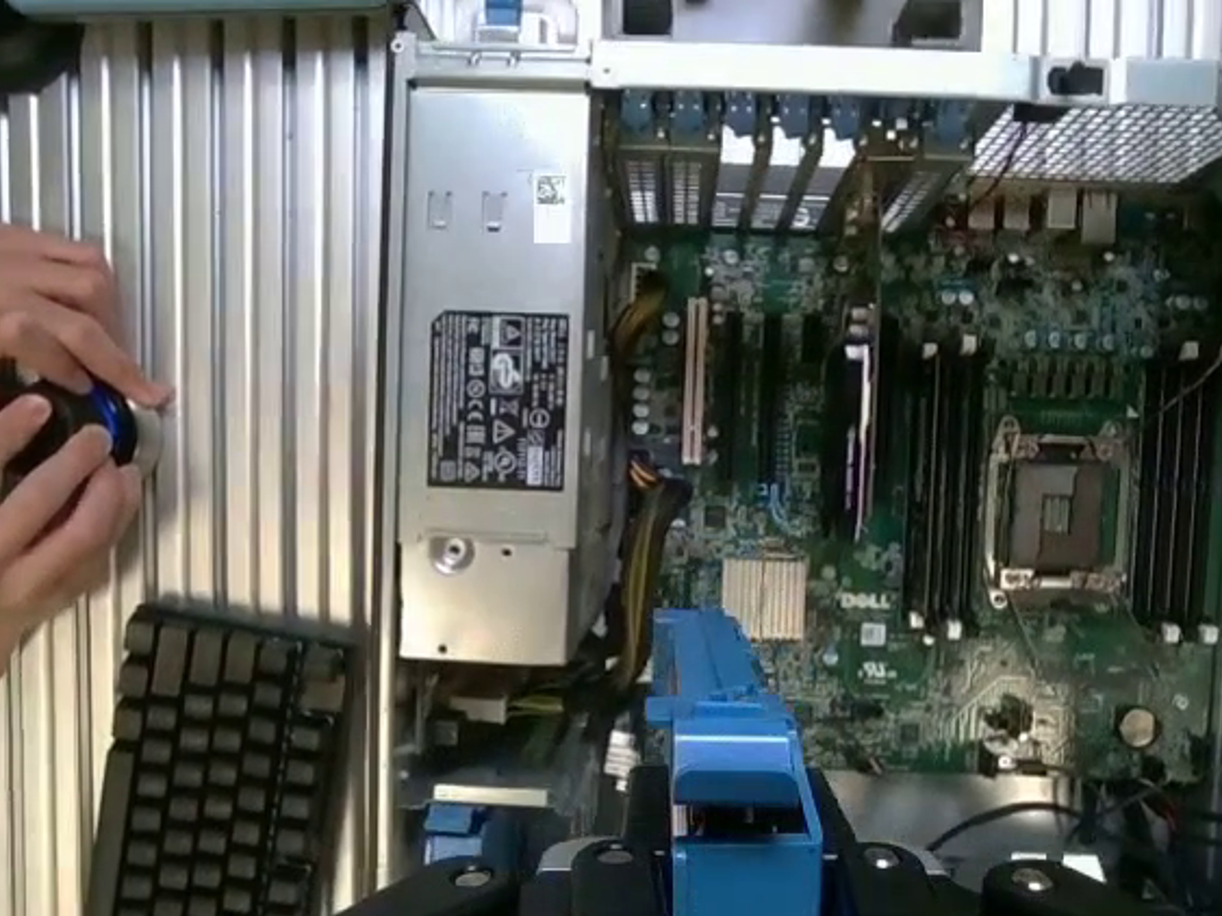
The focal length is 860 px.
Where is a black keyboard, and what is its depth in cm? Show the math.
Position in the image: (209, 823)
Endpoints: (101, 818), (318, 850)
Span in pixels = √((318 − 101)² + (850 − 818)²) = 219 px
Real span ≈ 11.8 cm
Depth = focal length × real span ÷ span in pixels = 860 × 11.8 ÷ 219 = 46.3 cm
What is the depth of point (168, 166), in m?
0.476
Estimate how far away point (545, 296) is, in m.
0.309
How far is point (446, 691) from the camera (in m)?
0.361
